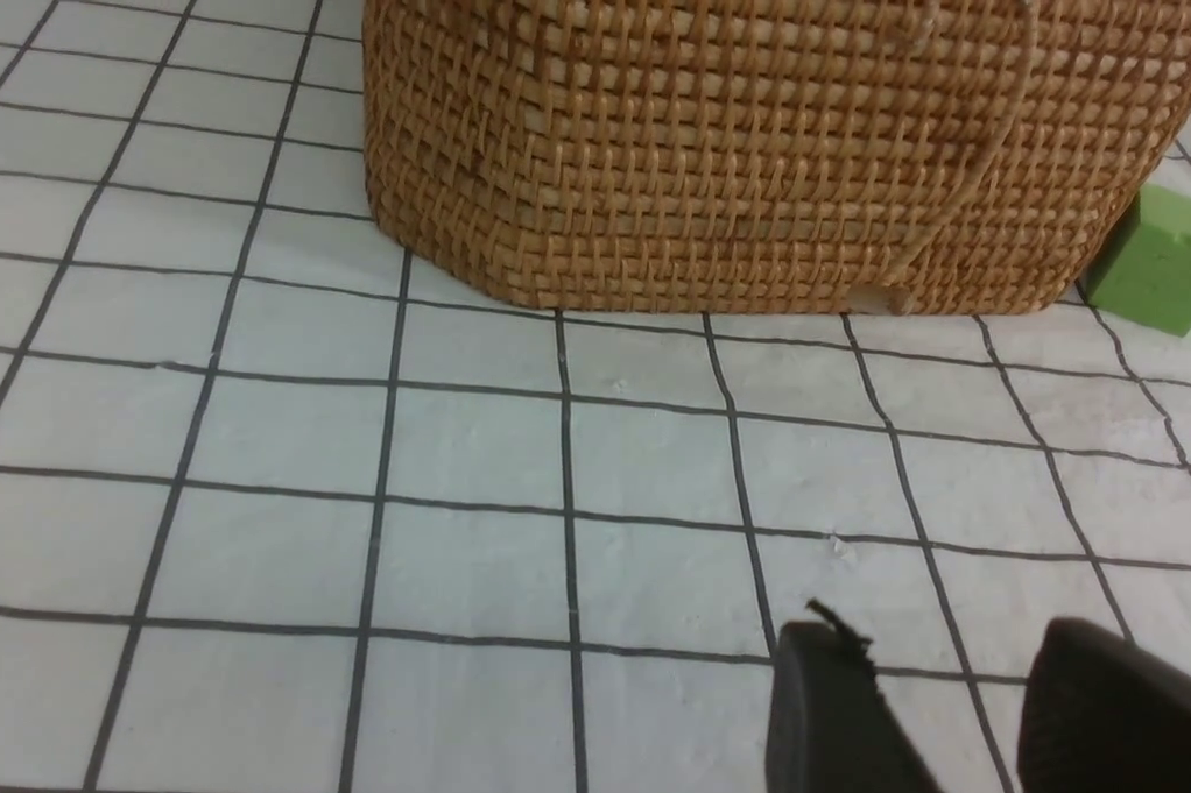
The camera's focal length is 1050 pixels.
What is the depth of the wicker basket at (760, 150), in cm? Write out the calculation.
Real size ≈ 25.4 cm
Edge pixels: (364, 157), (1160, 157)
Size in the image = 1160 − 364 = 796 px
Depth = focal length × real size ÷ size in the image = 1050 × 25.4 ÷ 796 = 33.5 cm
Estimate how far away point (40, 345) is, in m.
0.29
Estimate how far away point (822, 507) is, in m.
0.29
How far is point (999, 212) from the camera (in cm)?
33.6
